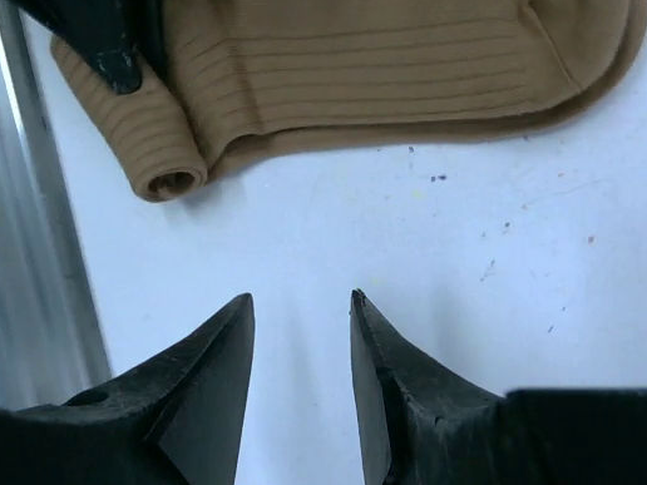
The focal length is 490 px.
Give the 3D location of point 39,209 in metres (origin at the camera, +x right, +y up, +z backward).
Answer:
(-0.147, 0.017, -0.252)

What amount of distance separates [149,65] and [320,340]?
0.139m

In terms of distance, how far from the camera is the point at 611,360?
7.83 inches

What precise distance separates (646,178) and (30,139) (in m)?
0.277

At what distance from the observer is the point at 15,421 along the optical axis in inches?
1.59

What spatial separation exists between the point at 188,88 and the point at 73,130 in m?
0.080

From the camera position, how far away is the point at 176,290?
24.3cm

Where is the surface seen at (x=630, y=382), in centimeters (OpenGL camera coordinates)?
(12.4, -5.7, -19.9)

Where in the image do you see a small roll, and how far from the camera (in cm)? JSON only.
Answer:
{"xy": [163, 166], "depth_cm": 19.1}

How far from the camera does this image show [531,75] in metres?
0.177

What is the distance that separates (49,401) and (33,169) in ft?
0.428

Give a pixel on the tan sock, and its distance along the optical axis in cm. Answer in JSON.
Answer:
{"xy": [408, 34], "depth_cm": 18.4}

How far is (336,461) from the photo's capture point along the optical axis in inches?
9.43

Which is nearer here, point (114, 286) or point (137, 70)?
point (137, 70)

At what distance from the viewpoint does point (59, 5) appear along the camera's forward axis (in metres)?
0.173

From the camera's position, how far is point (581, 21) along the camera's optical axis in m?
0.168

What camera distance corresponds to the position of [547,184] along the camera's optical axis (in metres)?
0.192

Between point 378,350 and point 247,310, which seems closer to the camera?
point 378,350
